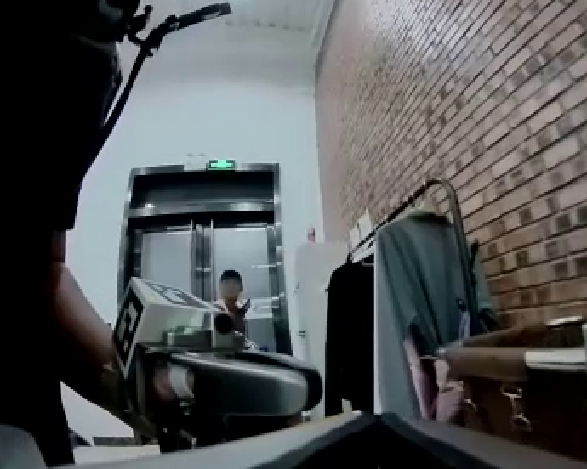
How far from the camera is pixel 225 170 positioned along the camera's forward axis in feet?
11.75

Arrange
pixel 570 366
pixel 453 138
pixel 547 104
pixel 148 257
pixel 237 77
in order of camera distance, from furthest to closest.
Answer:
pixel 237 77 > pixel 148 257 > pixel 453 138 > pixel 547 104 > pixel 570 366

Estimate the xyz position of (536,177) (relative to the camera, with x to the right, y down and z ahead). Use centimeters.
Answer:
(65.4, -20.3, 51.8)

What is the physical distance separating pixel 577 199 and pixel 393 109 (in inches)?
49.09

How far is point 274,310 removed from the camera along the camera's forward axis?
10.439 ft

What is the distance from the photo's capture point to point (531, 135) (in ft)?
1.75

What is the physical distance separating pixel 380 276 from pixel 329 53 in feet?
12.12

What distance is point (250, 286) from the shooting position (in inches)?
129.70

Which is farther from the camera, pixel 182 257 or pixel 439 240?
pixel 182 257

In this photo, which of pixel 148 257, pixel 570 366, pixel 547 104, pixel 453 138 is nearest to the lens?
pixel 570 366

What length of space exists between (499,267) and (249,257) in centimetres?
303.6

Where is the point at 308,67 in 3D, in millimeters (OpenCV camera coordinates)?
(107, -2878, 4283)

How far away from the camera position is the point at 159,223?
350.0 cm

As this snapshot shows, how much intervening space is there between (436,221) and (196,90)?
14.656ft

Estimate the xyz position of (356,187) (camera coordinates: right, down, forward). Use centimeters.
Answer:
(49.4, -39.2, 208.2)

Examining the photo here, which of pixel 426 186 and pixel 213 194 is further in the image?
pixel 213 194

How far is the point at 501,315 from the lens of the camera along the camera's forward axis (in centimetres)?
61.0

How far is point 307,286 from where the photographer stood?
7.266ft

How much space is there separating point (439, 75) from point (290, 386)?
134.5cm

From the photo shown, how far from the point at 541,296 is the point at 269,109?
4.15m

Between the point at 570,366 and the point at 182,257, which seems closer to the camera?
the point at 570,366

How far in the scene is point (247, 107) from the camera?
3.94 m

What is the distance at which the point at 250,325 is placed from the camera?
122.58 inches
